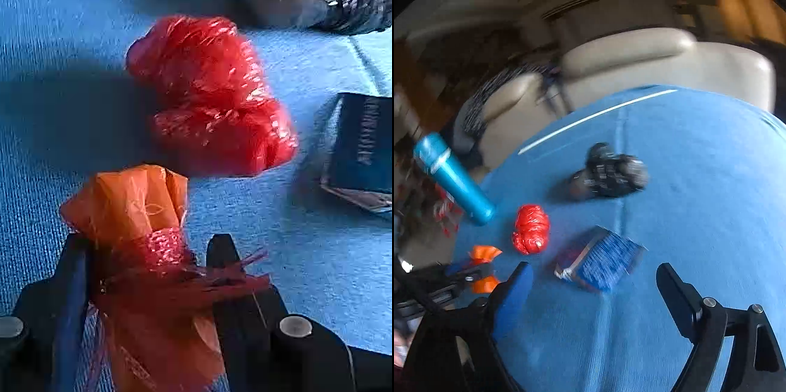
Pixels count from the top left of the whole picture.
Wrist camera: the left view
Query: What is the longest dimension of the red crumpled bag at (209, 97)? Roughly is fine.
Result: 7 cm
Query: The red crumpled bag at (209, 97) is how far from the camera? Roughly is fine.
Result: 16 cm
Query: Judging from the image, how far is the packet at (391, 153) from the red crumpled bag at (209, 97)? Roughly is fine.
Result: 9 cm
